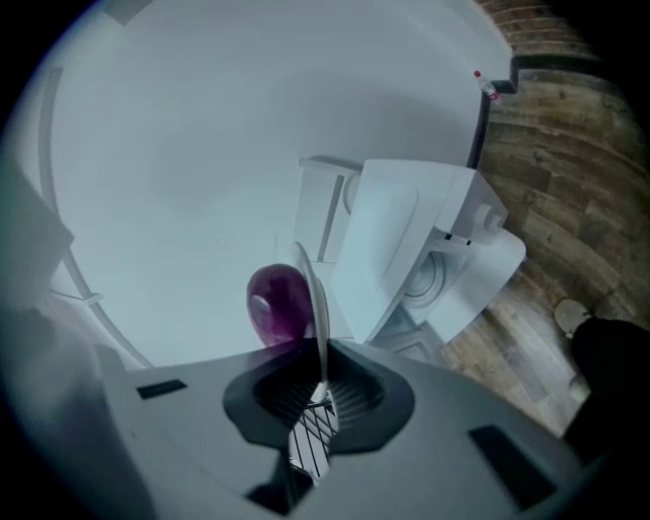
Can you tell how much farther the camera is from the spot at (203, 286) than from the purple eggplant seen at (279, 303)? Answer in inches.
=> 17.1
Are the camera and the white microwave seen at (407, 244) separated by more than 20 inches? True or false?
=> false
Compare the depth of the spot at (320, 226) and the spot at (274, 180); which is closer to the camera?
=> spot at (274, 180)
Which one's nearer, the spot at (321, 351) or the spot at (282, 252)?
=> spot at (321, 351)
how far the purple eggplant seen at (279, 303) from the white microwave seen at (407, 244)
Answer in inches.
=> 9.3
